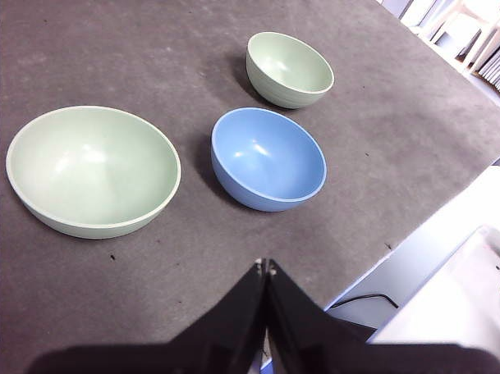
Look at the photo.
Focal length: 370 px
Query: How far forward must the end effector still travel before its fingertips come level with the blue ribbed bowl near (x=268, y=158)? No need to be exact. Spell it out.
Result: Thirty-five centimetres
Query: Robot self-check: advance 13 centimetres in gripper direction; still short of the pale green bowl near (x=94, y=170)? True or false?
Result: True
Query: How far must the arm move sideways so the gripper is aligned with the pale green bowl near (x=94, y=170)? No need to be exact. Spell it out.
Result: Left seventeen centimetres
